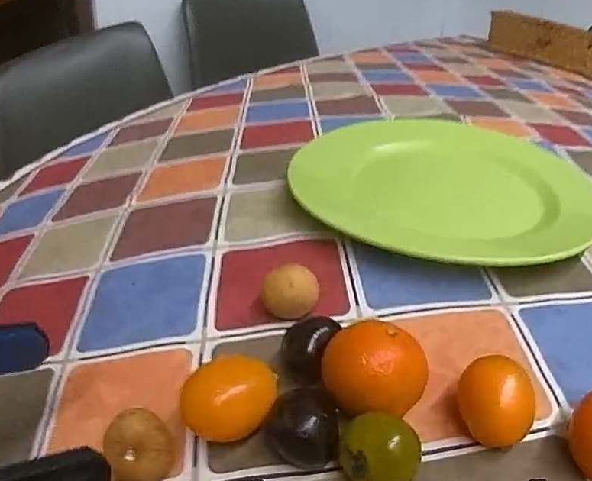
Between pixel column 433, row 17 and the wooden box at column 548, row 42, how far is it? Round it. About 1.17 metres.
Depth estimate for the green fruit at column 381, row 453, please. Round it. About 0.14 metres.
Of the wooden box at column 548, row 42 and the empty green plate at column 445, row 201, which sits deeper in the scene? The wooden box.
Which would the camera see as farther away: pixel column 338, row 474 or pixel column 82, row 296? Pixel column 82, row 296.
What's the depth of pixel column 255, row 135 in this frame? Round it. About 0.45 metres.
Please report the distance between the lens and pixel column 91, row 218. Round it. About 0.34 metres.
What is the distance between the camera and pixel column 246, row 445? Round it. About 0.17 metres.
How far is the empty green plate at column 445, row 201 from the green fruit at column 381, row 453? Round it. About 0.21 metres.
